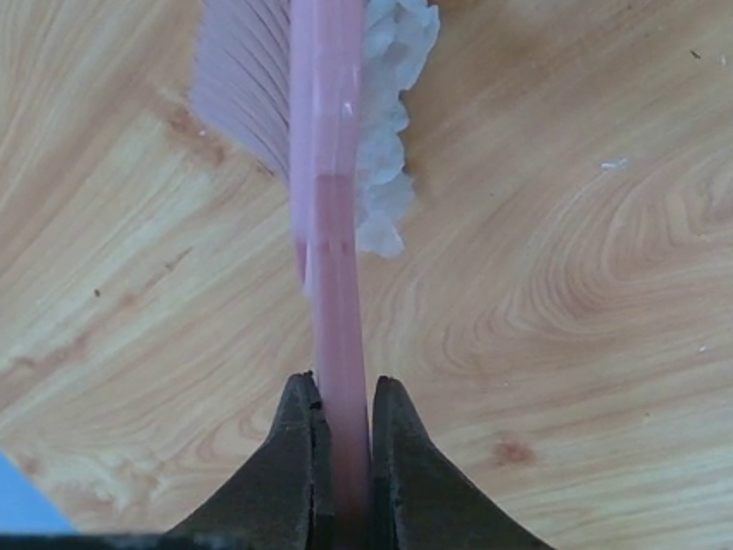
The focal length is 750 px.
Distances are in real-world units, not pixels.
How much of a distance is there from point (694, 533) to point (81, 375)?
29.8 cm

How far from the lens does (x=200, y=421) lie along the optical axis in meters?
0.36

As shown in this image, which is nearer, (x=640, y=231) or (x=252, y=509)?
(x=252, y=509)

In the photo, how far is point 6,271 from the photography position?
367 mm

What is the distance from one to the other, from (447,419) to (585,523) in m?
0.07

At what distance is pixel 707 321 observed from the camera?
0.22m

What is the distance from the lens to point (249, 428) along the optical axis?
0.35 m

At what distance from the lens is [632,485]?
0.27m

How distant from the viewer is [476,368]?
26.9 centimetres

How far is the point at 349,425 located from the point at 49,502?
0.46 metres

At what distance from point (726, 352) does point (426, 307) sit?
0.10 meters

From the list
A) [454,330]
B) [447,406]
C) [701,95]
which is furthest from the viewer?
[447,406]

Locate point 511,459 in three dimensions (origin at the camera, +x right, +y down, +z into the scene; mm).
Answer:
(56, 72, 287)

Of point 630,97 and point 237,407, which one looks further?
point 237,407

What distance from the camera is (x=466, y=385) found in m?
0.28

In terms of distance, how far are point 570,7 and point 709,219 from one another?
0.07 metres

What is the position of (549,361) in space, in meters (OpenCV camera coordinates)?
(0.062, 0.030, 0.254)

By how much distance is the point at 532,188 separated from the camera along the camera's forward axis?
22.3 cm

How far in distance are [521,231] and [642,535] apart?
0.438ft

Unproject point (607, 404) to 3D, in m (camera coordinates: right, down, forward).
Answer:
(0.082, 0.044, 0.253)

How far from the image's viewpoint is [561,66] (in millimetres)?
201

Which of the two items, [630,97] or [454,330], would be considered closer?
[630,97]

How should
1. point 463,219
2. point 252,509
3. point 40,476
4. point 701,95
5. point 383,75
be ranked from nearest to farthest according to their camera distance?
1. point 252,509
2. point 701,95
3. point 383,75
4. point 463,219
5. point 40,476
